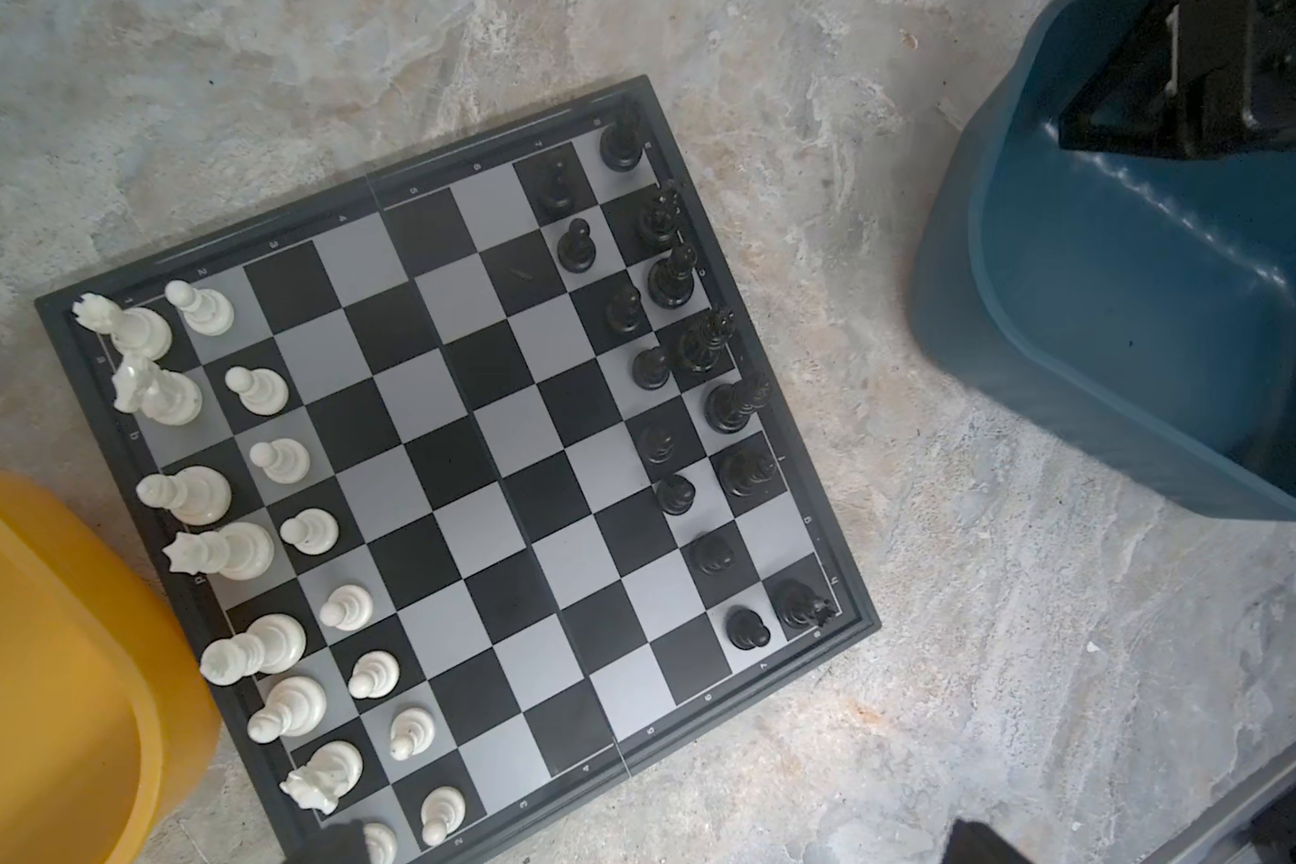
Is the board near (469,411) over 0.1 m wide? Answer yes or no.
yes

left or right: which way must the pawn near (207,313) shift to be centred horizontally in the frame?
right

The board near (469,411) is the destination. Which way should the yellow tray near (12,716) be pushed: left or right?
right

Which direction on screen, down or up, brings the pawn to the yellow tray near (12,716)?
down

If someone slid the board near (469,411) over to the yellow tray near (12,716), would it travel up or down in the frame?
down

